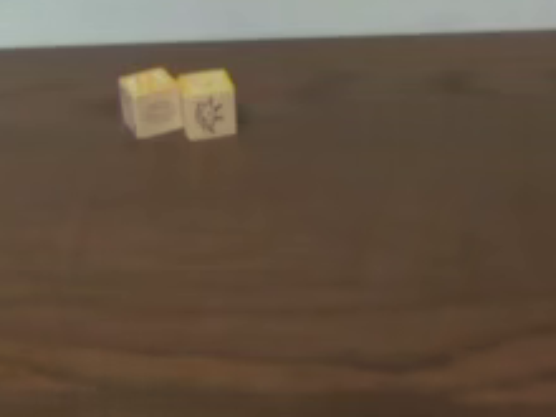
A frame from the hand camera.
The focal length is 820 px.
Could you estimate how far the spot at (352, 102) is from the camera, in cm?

I'd estimate 51.7cm.

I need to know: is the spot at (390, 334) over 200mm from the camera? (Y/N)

Y.

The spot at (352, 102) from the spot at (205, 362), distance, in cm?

Roughly 23.3cm in a straight line.

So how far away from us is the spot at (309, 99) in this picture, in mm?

It's roughly 522mm from the lens.

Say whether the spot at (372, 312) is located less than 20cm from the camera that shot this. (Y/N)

N.

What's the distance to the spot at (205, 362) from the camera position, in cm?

Somewhere near 33.7cm.

